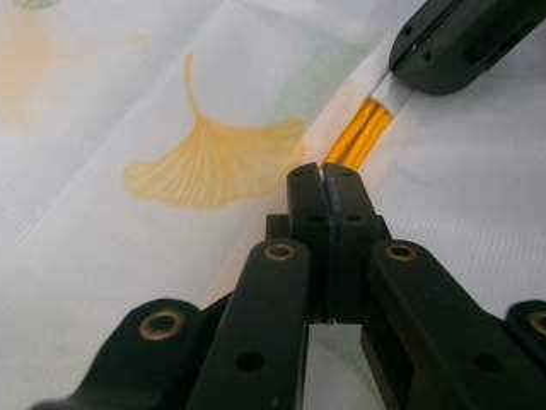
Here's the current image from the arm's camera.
How far off is the spot at (454, 103) from whoever took this picture in centimeters? Return JSON.
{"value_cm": 11.8}
Does the camera see the spot at (447, 245) at a greater distance than the spot at (145, 84)? Return JSON.
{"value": false}
Please report the distance between the lens and the spot at (214, 222). Answer in centimeters. Return JSON.
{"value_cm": 10.8}
